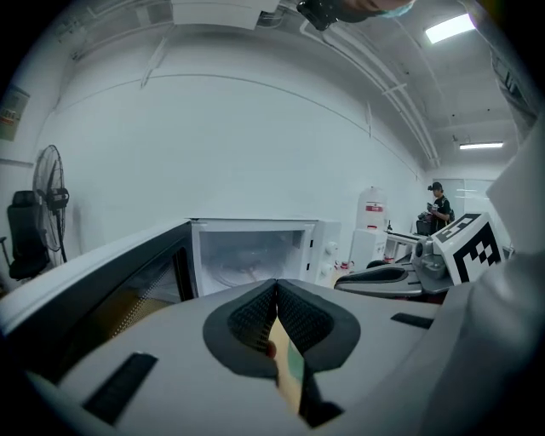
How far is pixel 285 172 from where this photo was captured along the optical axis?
0.998 metres

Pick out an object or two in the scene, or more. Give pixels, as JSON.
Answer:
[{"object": "person", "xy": [439, 200]}]

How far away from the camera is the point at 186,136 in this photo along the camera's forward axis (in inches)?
28.41

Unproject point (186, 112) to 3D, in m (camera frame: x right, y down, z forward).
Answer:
(-0.648, -0.777, 0.686)

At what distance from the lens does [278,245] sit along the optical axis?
51.8cm

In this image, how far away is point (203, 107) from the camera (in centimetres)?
72.5

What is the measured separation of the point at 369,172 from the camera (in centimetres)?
136.9

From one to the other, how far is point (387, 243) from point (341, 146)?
5.112 feet

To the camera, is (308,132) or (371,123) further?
(371,123)

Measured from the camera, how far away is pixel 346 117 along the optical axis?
1.179 metres

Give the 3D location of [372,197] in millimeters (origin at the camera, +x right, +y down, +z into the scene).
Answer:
(1057, -206, 1169)

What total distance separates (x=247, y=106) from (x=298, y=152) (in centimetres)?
57.0

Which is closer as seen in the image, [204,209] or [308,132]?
[204,209]

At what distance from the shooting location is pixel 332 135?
1125 millimetres

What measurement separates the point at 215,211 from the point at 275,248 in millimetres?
552

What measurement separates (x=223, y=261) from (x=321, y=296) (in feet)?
1.546

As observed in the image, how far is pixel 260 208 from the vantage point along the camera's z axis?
3.156 feet

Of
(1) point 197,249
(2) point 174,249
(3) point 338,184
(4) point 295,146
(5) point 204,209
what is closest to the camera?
(2) point 174,249
